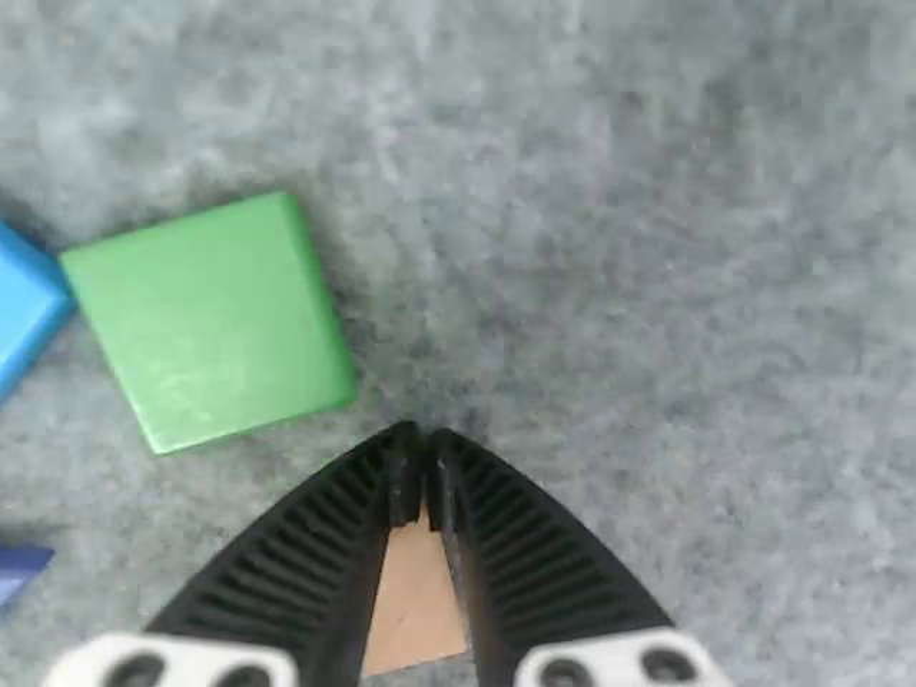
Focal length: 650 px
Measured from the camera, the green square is four inches away.
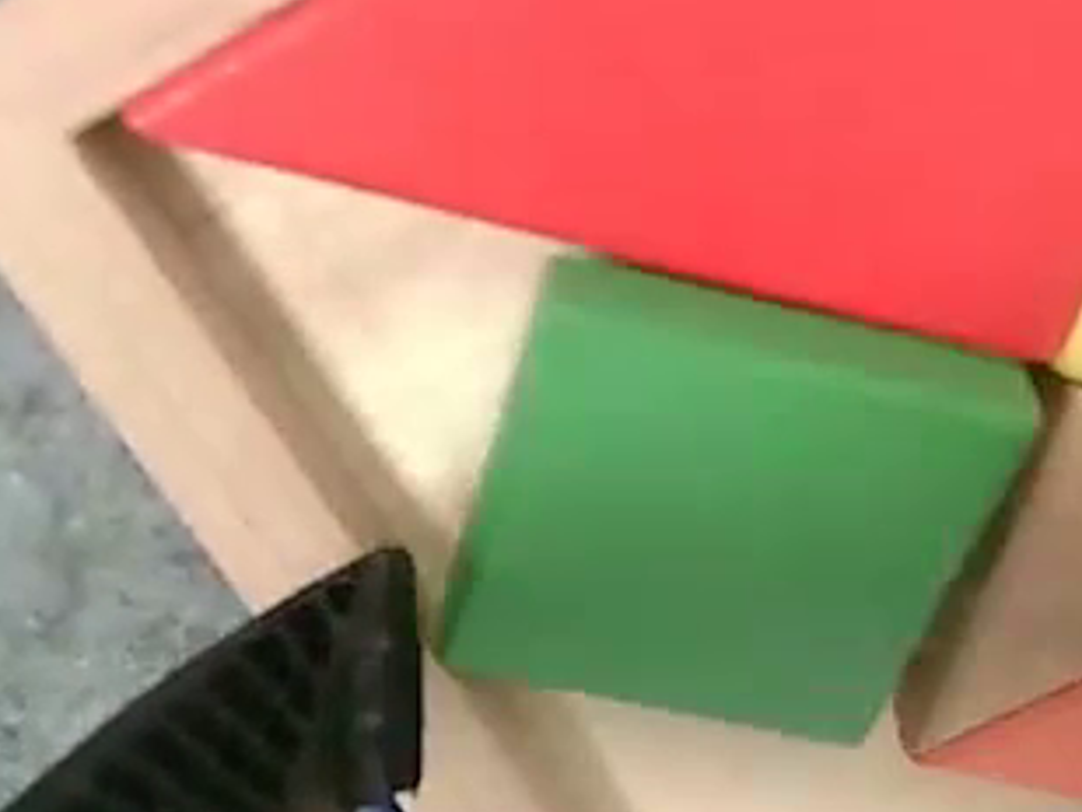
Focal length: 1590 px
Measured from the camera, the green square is five inches away.
